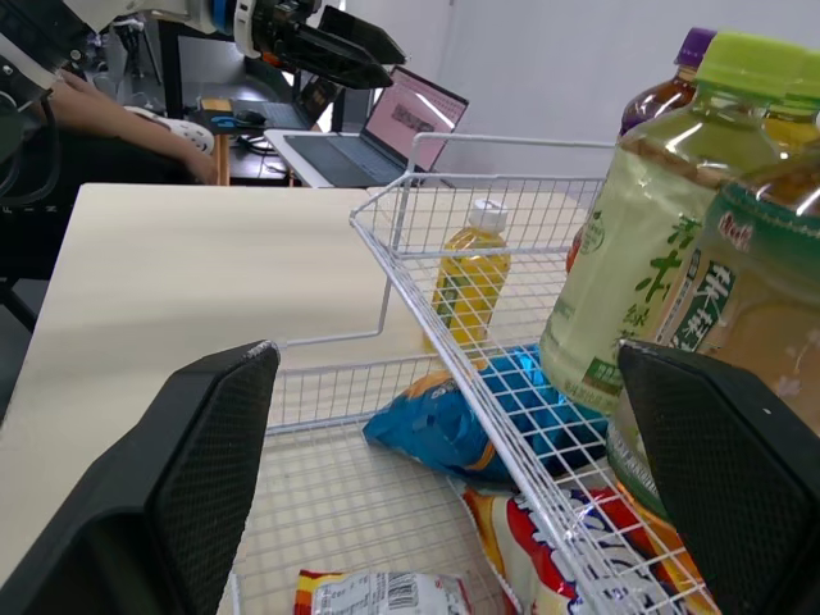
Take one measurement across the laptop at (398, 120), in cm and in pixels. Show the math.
True size: about 34.5 cm
Edges: (319, 171), (448, 90)
Apparent size = sqrt((448 - 319)^2 + (171 - 90)^2) = 152 px
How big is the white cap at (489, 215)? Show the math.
True size: about 2.8 cm
Edges: (471, 212), (506, 219)
Apparent size = sqrt((506 - 471)^2 + (219 - 212)^2) = 36 px
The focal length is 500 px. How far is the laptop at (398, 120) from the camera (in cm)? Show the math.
Distance = focal length * true size / apparent size = 500 * 34.5 / 152 = 113.5 cm
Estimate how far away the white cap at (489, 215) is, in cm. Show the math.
Distance = focal length * true size / apparent size = 500 * 2.8 / 36 = 38.9 cm
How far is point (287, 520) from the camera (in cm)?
30.4
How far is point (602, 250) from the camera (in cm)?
19.6
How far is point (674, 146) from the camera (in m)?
0.171
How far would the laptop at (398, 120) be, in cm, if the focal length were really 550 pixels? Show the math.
Distance = focal length * true size / apparent size = 550 * 34.5 / 152 = 124.8 cm
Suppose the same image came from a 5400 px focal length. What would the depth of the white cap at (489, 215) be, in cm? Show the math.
Distance = focal length * true size / apparent size = 5400 * 2.8 / 36 = 420.0 cm
